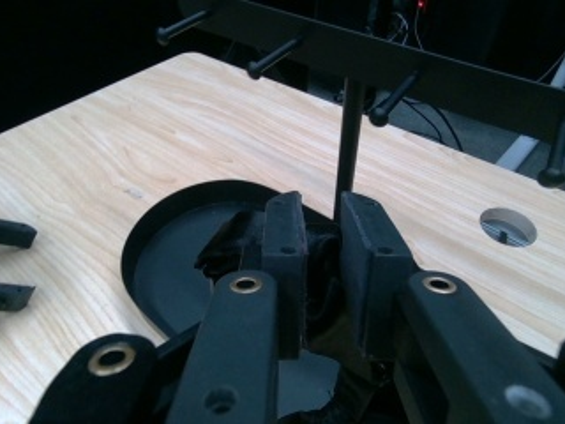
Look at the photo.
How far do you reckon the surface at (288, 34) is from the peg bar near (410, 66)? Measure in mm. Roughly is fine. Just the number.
70
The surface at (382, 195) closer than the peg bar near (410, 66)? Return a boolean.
false
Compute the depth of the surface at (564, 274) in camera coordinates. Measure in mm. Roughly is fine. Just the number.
314
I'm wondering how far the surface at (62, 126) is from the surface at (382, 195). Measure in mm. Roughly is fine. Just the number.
409
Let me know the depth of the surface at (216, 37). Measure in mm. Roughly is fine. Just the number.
1461
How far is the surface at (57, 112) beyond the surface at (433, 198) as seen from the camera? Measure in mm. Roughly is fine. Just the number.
139
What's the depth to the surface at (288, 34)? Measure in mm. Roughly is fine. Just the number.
208
